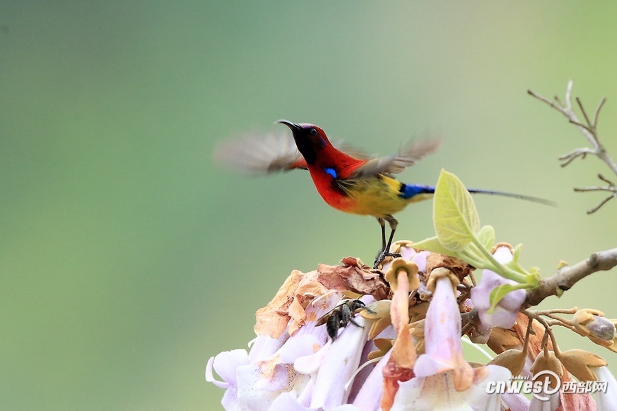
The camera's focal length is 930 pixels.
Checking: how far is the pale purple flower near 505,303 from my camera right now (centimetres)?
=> I'd say 44.3 cm.
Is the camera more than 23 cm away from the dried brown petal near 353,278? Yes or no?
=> yes
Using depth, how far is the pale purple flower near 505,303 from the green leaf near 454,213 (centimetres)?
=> That's roughly 5.0 cm.
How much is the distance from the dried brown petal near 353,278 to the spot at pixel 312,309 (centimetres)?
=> It's about 3.4 cm.
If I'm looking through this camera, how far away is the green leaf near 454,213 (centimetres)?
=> About 43.9 cm from the camera.
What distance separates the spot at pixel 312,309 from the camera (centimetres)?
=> Looks like 50.2 cm.
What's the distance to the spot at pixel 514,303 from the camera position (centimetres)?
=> 44.2 cm or so.
